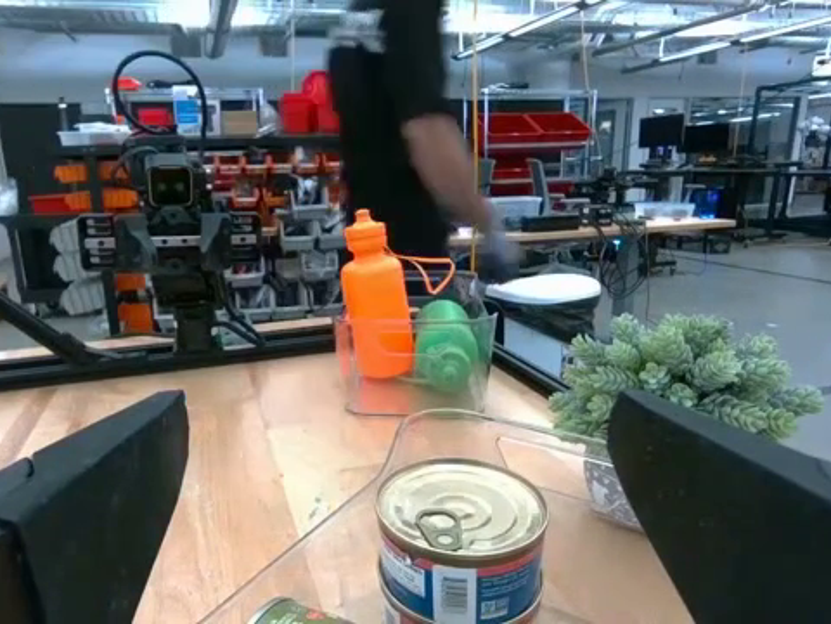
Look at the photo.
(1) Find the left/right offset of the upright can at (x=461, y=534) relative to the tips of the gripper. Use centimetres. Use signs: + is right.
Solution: 4.4
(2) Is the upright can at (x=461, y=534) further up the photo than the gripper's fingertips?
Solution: no
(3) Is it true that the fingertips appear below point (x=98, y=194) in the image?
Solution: yes
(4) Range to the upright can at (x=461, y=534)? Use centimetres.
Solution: 25.5
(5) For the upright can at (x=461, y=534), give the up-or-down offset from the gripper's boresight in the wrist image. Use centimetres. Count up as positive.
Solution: -12.7
